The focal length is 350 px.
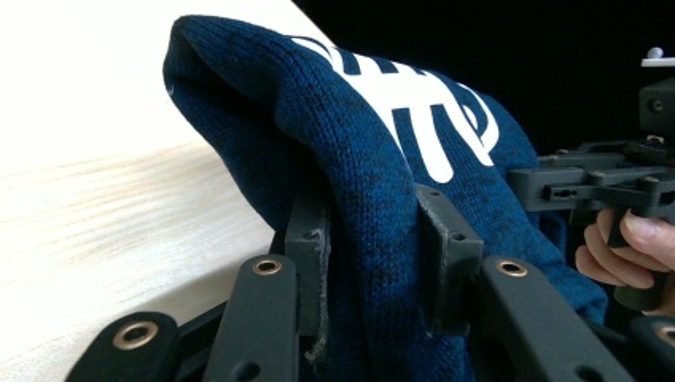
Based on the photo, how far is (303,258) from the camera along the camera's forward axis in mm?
74

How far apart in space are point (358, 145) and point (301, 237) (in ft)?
0.09

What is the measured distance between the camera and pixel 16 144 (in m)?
0.17

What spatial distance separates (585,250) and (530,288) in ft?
0.76

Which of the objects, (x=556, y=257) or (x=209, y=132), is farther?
(x=556, y=257)

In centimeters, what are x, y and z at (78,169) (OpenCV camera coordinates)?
(-13.6, -1.1, 18.0)

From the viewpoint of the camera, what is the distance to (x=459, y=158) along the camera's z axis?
0.16m

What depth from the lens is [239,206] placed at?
214mm

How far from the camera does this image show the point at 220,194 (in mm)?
213

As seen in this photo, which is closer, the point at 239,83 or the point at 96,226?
the point at 239,83

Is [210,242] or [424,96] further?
[210,242]

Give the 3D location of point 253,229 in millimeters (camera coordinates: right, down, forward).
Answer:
(-51, 23, 209)

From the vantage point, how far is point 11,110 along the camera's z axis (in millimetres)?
182

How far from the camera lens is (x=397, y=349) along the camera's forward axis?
0.263 feet

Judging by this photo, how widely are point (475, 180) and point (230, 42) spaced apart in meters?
0.12

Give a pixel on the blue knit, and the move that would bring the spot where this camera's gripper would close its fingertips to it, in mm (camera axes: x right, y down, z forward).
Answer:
(374, 239), offset (-1, 4, -33)

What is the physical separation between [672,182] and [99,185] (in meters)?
0.30

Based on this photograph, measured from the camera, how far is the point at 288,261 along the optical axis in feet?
0.23
